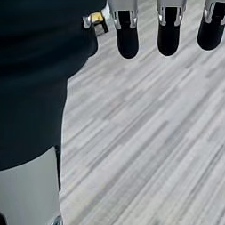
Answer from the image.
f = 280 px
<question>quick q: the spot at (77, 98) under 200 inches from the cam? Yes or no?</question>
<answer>yes</answer>
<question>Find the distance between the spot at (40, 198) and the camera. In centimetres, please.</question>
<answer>Maybe 7.5 centimetres.</answer>
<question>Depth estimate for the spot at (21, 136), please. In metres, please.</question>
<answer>Somewhere near 0.065 metres.</answer>
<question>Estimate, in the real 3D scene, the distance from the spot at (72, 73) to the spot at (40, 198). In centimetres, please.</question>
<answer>3.3 centimetres</answer>
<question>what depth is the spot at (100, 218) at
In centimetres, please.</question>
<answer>That's 92.9 centimetres.</answer>
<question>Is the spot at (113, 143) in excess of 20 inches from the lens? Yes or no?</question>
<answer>yes</answer>
